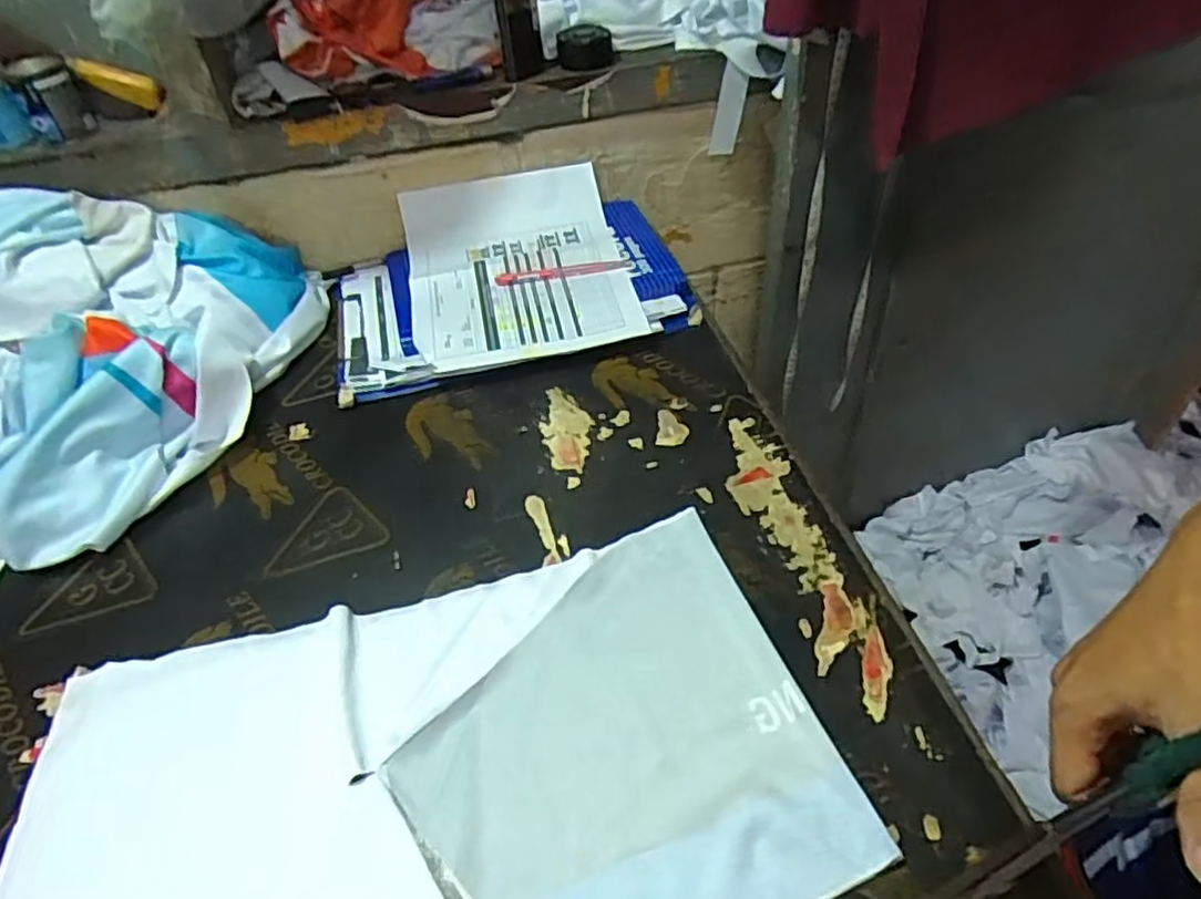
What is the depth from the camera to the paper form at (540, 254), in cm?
73.7
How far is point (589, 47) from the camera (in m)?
0.726
